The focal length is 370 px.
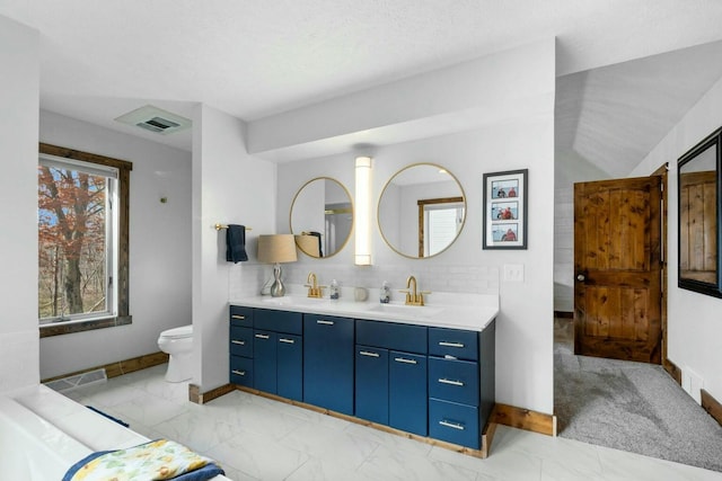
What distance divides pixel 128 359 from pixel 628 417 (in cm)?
443

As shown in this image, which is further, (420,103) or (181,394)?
(181,394)

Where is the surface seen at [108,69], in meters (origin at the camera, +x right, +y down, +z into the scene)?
(-1.69, -1.15, 2.51)

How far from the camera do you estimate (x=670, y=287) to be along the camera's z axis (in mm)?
3723

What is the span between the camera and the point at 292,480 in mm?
2014

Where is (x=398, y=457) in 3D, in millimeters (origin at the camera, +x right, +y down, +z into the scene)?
(224, 1288, 2219)

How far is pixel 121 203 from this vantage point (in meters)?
3.75

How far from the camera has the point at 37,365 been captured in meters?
2.02

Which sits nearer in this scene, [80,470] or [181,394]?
[80,470]

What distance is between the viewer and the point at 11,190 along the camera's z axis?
6.38 feet

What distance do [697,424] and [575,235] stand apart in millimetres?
2227

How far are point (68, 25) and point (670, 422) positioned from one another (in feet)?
14.9

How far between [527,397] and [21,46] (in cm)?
369

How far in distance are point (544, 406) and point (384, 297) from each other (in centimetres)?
135

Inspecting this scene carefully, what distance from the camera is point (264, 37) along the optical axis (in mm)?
2154

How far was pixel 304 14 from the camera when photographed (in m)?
1.94

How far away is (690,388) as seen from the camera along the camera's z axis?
3.11 m

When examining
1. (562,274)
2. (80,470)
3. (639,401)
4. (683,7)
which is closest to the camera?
(80,470)

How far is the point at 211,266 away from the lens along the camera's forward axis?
314cm

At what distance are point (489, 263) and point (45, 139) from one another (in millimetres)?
3849

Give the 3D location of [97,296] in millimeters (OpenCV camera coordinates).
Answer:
(-2570, 550, 3658)

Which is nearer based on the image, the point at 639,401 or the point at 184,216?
the point at 639,401

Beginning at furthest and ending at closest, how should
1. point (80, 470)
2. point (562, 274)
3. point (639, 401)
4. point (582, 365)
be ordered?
point (562, 274) → point (582, 365) → point (639, 401) → point (80, 470)
